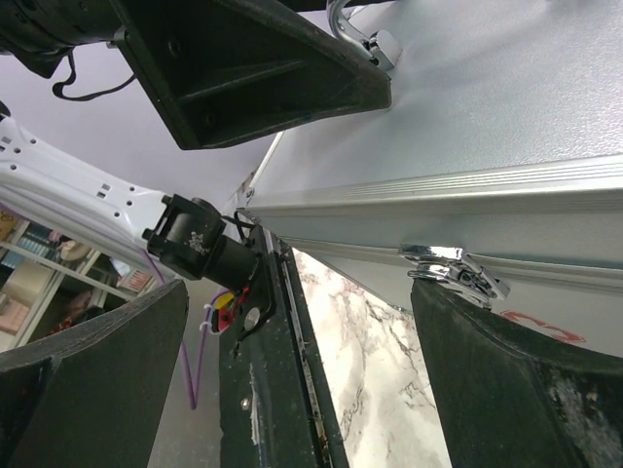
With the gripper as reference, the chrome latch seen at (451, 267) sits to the right.
